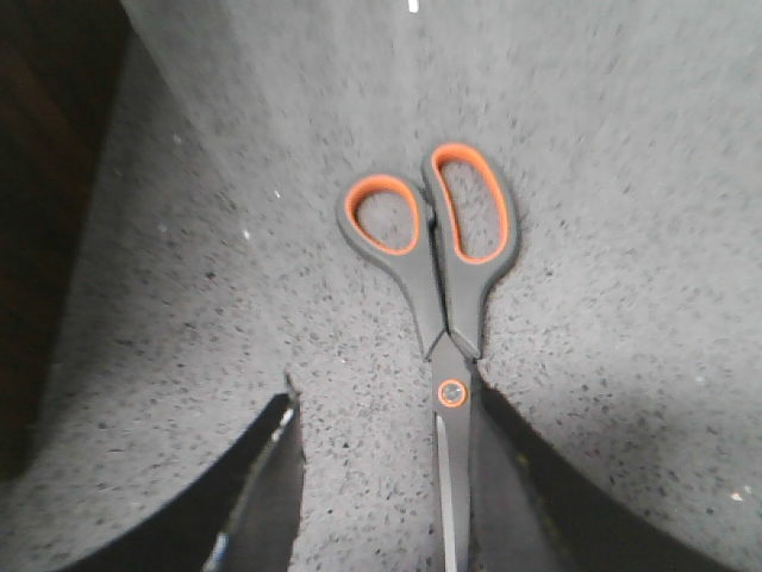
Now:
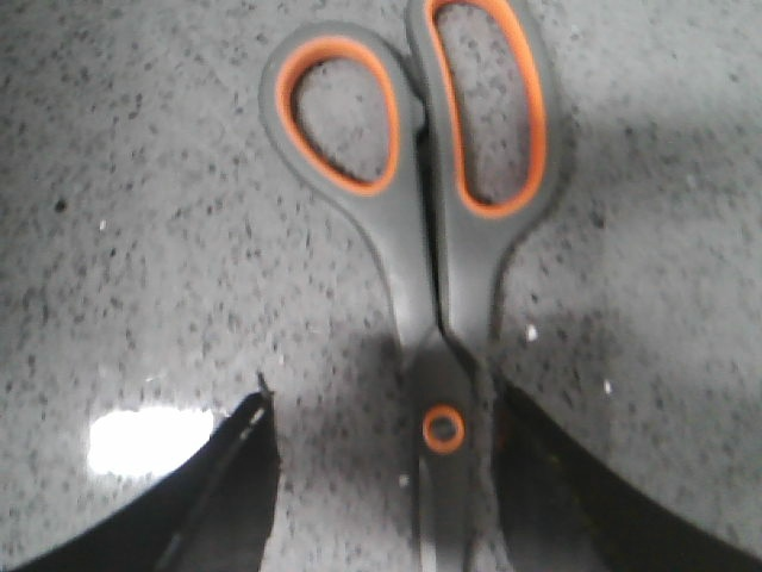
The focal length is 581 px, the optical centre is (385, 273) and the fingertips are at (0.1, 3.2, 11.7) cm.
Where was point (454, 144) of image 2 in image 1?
[451, 227]
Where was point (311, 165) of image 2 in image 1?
[365, 240]
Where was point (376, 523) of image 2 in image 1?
[408, 470]
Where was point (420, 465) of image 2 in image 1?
[437, 419]
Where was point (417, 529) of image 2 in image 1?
[436, 467]
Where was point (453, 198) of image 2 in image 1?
[451, 254]
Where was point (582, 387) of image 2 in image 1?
[548, 374]
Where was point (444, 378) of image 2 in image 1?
[451, 363]
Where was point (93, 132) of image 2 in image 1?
[235, 235]
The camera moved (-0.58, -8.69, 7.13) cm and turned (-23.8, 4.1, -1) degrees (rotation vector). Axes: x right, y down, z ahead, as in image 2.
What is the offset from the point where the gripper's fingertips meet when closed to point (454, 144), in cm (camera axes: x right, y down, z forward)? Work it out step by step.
Same point in image 1: (451, 227)
Lens distortion: small
Corrected for the turn = (451, 227) rotated by (23.8, -4.1, 1) degrees = (418, -38)
Disparity in y = -38 - 144 = -182 px
Pixels from centre = -38 - 273 = -311 px
Depth = (focal length · move down - pixels from centre · move ahead) / disparity = (581 · (-8.69) - (-311) · 7.13) / (-182) = (-5048.89 - (-2217.43)) / (-182) = -2831.46 / (-182) = 15.6 cm
Right of the camera = (x - centre x) · depth / focal length = (454 - 385) · 15.6 / 581 = 1.9 cm
Down from the camera = (y - centre y) · depth / focal length = (144 - 273) · 15.6 / 581 = -3.5 cm
Offset = (right, down, depth) - fingertips = (1.9, -3.5, 15.6) - (0.1, 3.2, 11.7) = (1.8, -6.7, 3.9) cm
Would the fingertips close on that exact spot? no
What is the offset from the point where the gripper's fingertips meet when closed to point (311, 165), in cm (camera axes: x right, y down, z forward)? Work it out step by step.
Same point in image 1: (365, 240)
Lens distortion: small
Corrected for the turn = (365, 240) rotated by (23.8, -4.1, 1) degrees = (321, -26)
Disparity in y = -26 - 165 = -191 px
Pixels from centre = -26 - 273 = -299 px
Depth = (focal length · move down - pixels from centre · move ahead) / disparity = (581 · (-8.69) - (-299) · 7.13) / (-191) = (-5048.89 - (-2131.87)) / (-191) = -2917.02 / (-191) = 15.3 cm
Right of the camera = (x - centre x) · depth / focal length = (311 - 385) · 15.3 / 581 = -1.9 cm
Down from the camera = (y - centre y) · depth / focal length = (165 - 273) · 15.3 / 581 = -2.8 cm
Offset = (right, down, depth) - fingertips = (-1.9, -2.8, 15.3) - (0.1, 3.2, 11.7) = (-2.0, -6.0, 3.6) cm
Would the fingertips close on that exact spot? no
